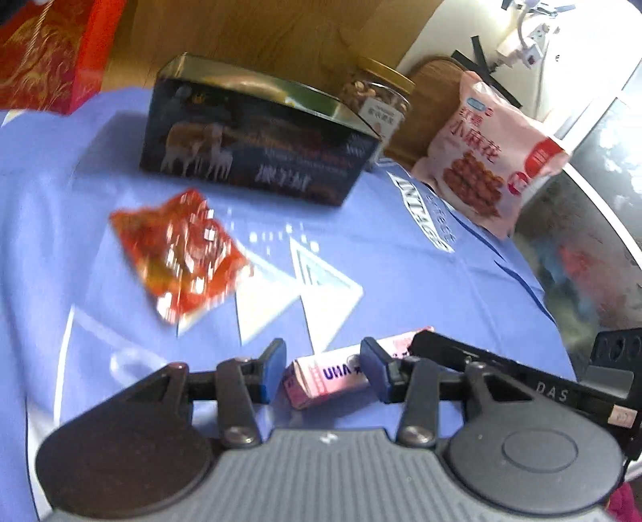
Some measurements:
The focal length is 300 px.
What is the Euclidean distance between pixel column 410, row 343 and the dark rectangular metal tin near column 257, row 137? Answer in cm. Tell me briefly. Estimated: 18.7 cm.
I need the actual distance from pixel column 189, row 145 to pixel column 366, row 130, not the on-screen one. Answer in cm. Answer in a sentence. It comes to 15.2 cm.
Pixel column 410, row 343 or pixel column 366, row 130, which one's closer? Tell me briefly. Closer: pixel column 410, row 343
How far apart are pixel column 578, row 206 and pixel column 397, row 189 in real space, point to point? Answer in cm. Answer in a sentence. I get 48.1 cm.
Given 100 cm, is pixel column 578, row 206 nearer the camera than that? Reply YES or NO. YES
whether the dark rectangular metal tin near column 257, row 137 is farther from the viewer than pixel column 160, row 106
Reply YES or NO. YES
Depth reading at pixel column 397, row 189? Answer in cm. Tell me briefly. About 40.8 cm from the camera.
